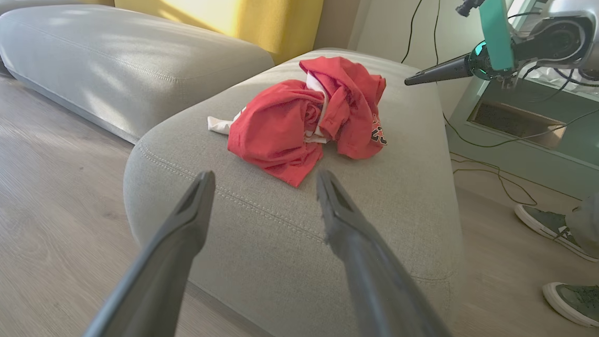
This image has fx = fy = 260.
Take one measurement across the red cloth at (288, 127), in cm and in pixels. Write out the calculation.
True span ≈ 24.9 cm
Endpoints: (231, 151), (384, 89)
Span in the image = √((384 - 231)² + (151 - 89)²) = 165 px
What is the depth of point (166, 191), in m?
0.392
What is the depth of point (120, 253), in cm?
59.9
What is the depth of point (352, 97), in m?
0.364
